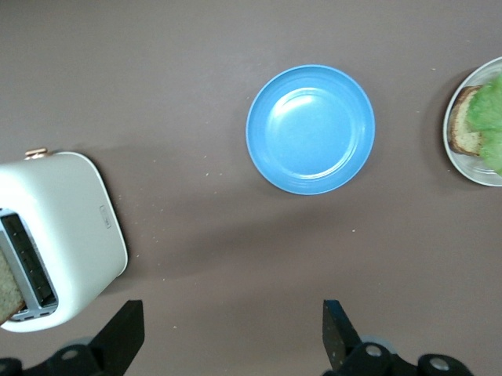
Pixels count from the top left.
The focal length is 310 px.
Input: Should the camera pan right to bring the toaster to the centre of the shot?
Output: no
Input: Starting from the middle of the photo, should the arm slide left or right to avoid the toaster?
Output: right
